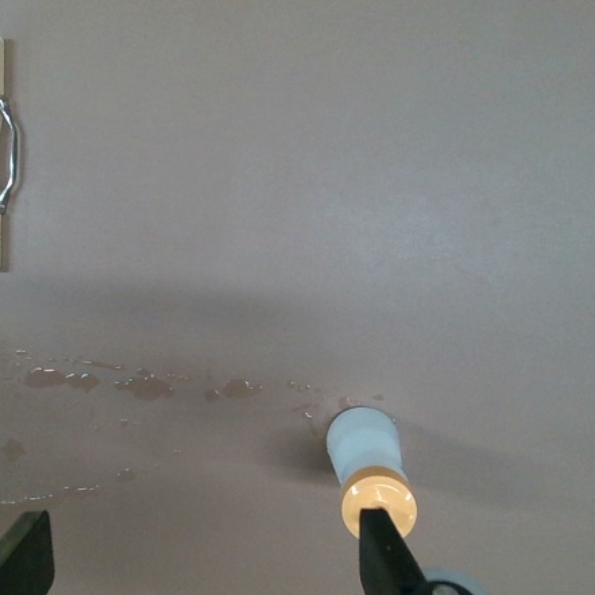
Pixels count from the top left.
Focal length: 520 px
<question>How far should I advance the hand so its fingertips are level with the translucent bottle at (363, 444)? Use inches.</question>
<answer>11in in the pointing direction.</answer>
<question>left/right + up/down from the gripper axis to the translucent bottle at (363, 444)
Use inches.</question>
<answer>Move the gripper 5in right and 3in down.</answer>
